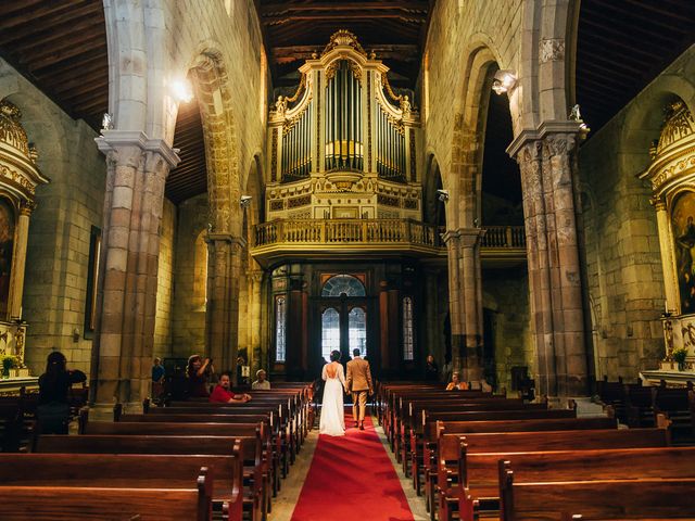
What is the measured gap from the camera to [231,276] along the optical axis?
48.3ft

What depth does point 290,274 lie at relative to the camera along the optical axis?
1825cm

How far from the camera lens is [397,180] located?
765 inches

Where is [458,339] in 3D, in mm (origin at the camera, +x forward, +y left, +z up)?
(14227, -2933, -2074)

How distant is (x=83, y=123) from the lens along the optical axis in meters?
13.6

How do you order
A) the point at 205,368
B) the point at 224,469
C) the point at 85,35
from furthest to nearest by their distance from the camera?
1. the point at 85,35
2. the point at 205,368
3. the point at 224,469

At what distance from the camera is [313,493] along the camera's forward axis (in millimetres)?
6184

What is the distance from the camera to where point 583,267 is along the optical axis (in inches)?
312

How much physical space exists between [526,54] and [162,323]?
1520cm

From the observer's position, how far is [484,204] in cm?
2125

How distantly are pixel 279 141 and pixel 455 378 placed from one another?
39.7 ft

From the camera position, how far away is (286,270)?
18.4 m

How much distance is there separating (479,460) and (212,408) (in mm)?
4143

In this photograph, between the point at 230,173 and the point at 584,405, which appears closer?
the point at 584,405

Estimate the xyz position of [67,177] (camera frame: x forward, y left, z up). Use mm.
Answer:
(13070, 6769, 2011)

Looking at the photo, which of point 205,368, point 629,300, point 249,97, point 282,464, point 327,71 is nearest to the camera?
point 282,464

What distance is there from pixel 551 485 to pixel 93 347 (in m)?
6.80

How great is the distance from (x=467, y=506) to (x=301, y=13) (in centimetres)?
1968

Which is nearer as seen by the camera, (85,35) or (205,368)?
(205,368)

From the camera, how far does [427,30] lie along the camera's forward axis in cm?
1969

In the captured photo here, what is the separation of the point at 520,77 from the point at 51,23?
29.3 ft

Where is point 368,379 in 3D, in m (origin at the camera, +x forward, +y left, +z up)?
(11.23, -0.44, -2.47)

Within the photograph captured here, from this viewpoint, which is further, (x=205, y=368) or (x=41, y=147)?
(x=41, y=147)
